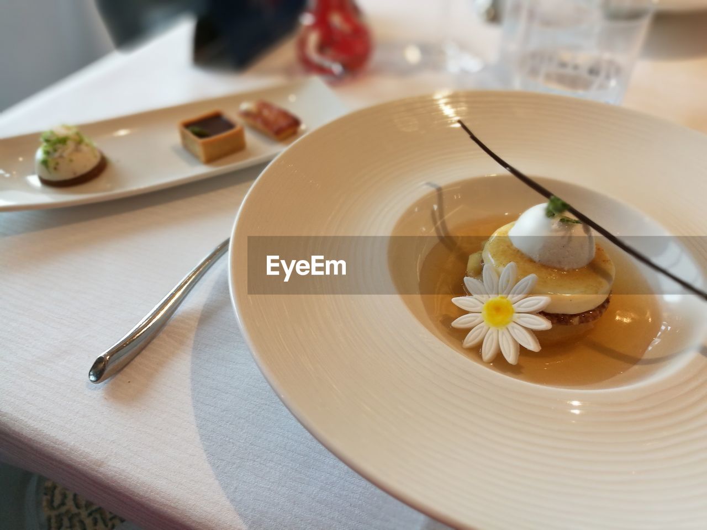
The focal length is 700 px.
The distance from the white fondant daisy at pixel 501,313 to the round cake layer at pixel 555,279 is 3.2 cm.
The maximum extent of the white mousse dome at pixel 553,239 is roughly 3.4 cm.
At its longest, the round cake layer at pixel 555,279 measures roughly 5.3 cm.
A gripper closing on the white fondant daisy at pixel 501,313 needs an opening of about 3.8 cm.
